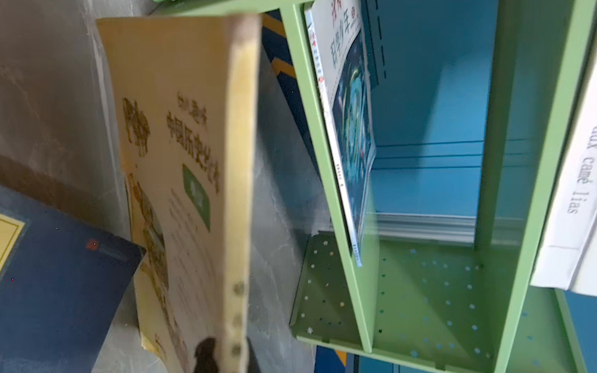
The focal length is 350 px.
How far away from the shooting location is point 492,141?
48.5 centimetres

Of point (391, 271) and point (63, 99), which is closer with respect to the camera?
point (63, 99)

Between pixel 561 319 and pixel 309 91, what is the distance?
49.1cm

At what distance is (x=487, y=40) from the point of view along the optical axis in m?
0.486

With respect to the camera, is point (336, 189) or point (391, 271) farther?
point (391, 271)

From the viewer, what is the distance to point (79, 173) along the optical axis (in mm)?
205

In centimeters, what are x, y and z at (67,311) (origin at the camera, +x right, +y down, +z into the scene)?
(-13.3, 6.8, 18.4)

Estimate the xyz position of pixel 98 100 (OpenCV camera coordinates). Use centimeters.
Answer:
(-13.9, -5.5, 21.6)

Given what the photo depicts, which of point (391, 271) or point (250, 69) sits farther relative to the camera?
point (391, 271)

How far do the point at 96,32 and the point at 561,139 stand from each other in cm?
31.3

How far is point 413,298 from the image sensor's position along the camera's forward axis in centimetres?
61.0

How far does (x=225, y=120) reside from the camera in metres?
0.062

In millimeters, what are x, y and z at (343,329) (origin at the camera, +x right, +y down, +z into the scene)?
(61, 205, 586)

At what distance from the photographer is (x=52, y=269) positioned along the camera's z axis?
17.2cm

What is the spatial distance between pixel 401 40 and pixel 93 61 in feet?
1.334

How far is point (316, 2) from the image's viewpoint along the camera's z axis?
245mm

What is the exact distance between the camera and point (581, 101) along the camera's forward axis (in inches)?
9.39

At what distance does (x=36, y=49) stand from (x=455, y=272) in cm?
62.9

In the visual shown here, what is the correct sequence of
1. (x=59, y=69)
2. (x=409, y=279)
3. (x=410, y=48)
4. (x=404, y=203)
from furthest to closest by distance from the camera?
(x=404, y=203)
(x=409, y=279)
(x=410, y=48)
(x=59, y=69)

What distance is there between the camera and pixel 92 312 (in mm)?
198

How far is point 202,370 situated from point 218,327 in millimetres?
18

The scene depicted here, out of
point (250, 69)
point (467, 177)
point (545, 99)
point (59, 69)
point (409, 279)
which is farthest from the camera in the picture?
point (467, 177)

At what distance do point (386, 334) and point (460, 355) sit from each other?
0.303 ft
